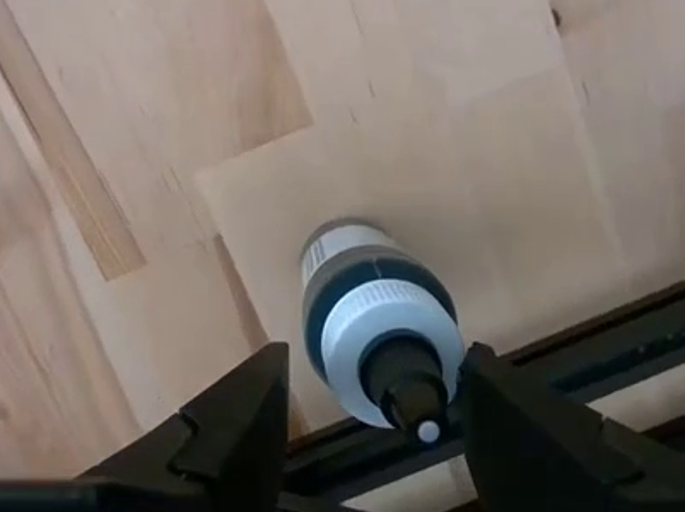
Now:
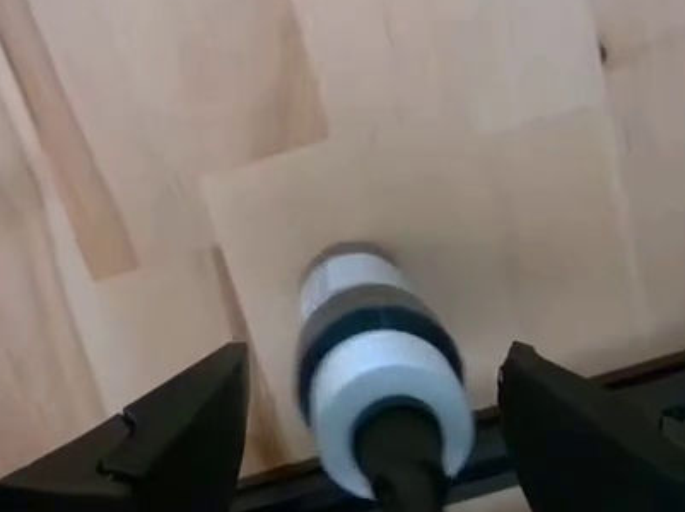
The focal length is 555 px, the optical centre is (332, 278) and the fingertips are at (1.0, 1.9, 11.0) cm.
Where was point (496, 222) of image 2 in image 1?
[473, 186]
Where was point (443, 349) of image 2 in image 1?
[433, 290]
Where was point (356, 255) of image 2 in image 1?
[346, 227]
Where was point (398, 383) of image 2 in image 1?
[393, 318]
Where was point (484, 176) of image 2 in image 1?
[458, 144]
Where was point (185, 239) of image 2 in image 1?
[187, 233]
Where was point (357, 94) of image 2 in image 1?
[335, 80]
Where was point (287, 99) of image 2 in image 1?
[269, 89]
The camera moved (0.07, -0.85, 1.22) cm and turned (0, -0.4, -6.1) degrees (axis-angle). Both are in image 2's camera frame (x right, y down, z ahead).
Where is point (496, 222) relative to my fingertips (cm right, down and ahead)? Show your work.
Match in image 1: (473, 186)
Lens distortion: small
With the camera's turn undone = (473, 186) rotated by (0, 0.4, 6.1) degrees = (486, 202)
Parallax in y = 202 − 222 = -20 px
Pixels from centre = 202 − 278 = -76 px
Depth = (focal length × move down − pixels from centre × move ahead) / parallax = (555 × (-0.85) − (-76) × 1.22) / (-20) = (-471.75 − (-92.72)) / (-20) = -379.03 / (-20) = 19.0 cm
Right of the camera = (x − centre x) × depth / focal length = (496 − 332) × 19.0 / 555 = 5.6 cm
Down from the camera = (y − centre y) × depth / focal length = (222 − 278) × 19.0 / 555 = -1.9 cm
Offset = (right, down, depth) − fingertips = (5.6, -1.9, 19.0) − (1.0, 1.9, 11.0) = (4.6, -3.8, 8.0) cm
Between the fingers? no
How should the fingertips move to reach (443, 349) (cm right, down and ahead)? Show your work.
Match in image 1: (433, 290)
Lens distortion: small
With the camera's turn undone = (433, 290) rotated by (0, 0.4, 6.1) degrees = (435, 301)
Parallax in y = 301 − 349 = -48 px
Pixels from centre = 301 − 278 = 23 px
Depth = (focal length × move down − pixels from centre × move ahead) / parallax = (555 × (-0.85) − 23 × 1.22) / (-48) = (-471.75 − 28.06) / (-48) = -499.81 / (-48) = 10.4 cm
Right of the camera = (x − centre x) × depth / focal length = (443 − 332) × 10.4 / 555 = 2.1 cm
Down from the camera = (y − centre y) × depth / focal length = (349 − 278) × 10.4 / 555 = 1.3 cm
Offset = (right, down, depth) − fingertips = (2.1, 1.3, 10.4) − (1.0, 1.9, 11.0) = (1.1, -0.6, -0.6) cm
Between the fingers? yes
